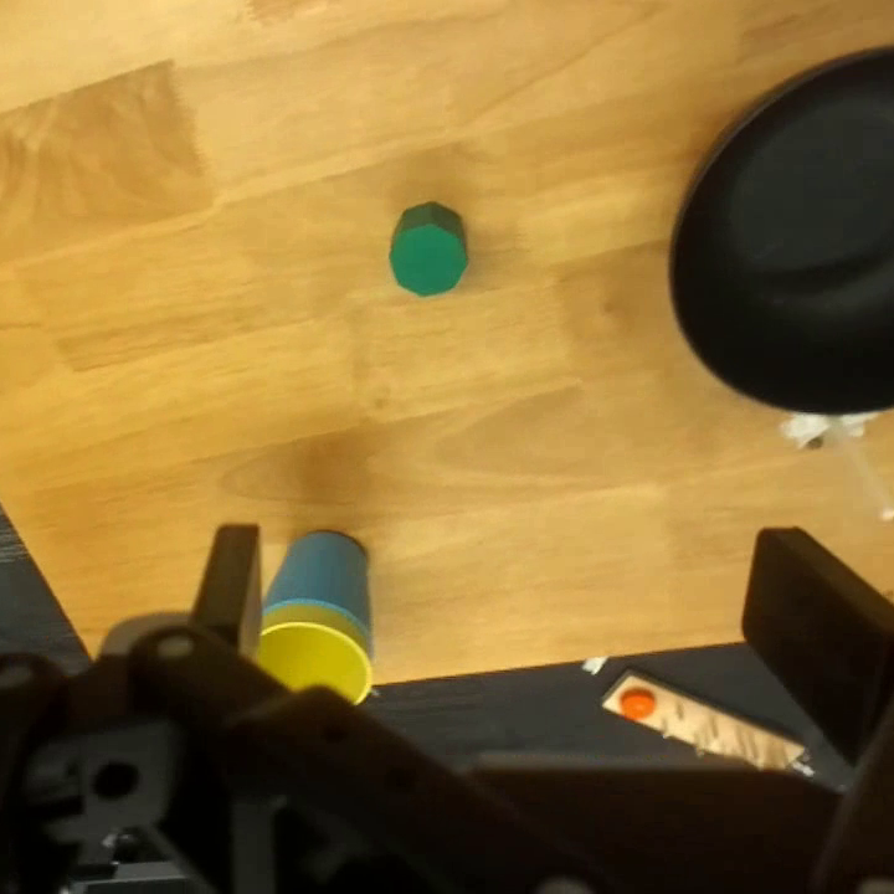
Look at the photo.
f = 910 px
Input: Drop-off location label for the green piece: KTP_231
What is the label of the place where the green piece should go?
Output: The green piece should go to the location labelled KTP_231.
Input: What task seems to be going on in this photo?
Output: A robot gripper seems to be getting ready to handle objects on a wooden table.
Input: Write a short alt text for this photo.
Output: View past a dark gripper of a wooden tabletop with a few objects on it, including a black pan or bowl.
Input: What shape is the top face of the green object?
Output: A polygon, roughly an octagon
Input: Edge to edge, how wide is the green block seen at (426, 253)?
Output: 0.039 meters
